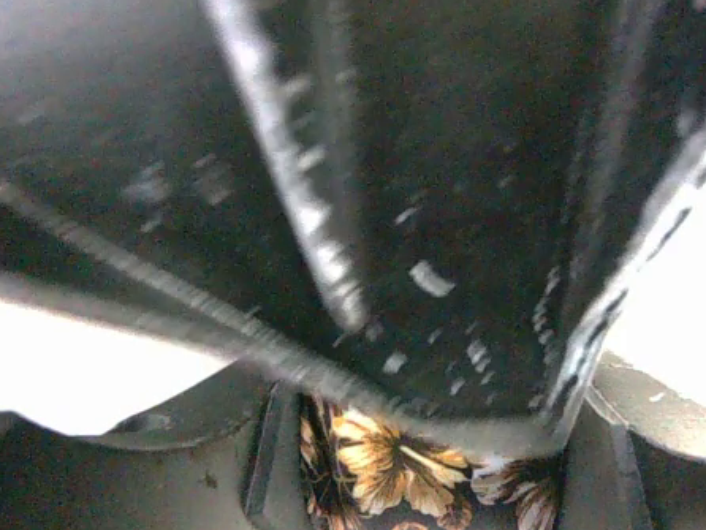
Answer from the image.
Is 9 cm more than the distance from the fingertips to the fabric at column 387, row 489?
Yes

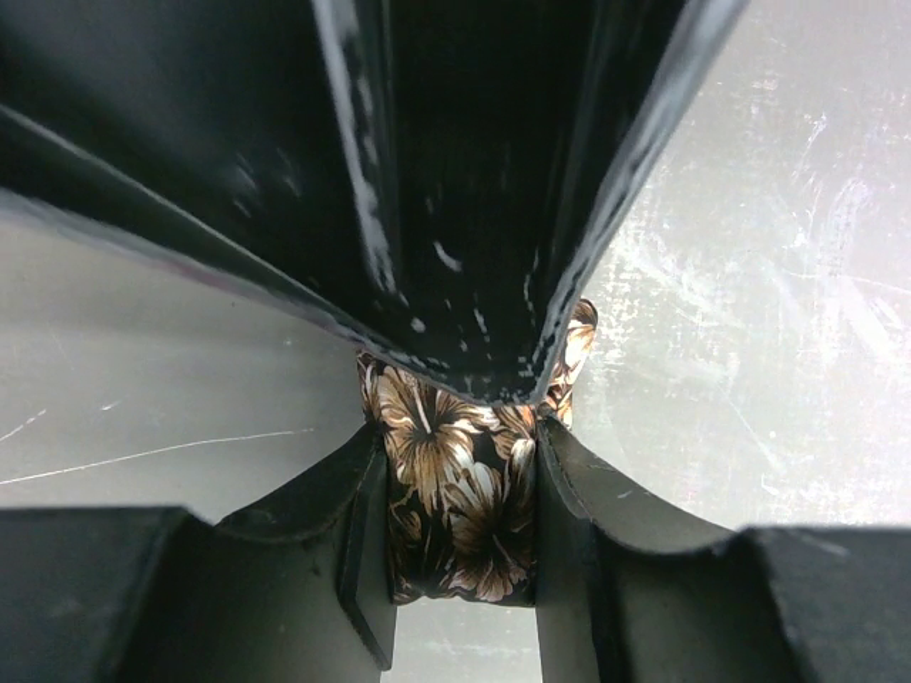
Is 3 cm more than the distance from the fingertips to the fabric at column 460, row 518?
No

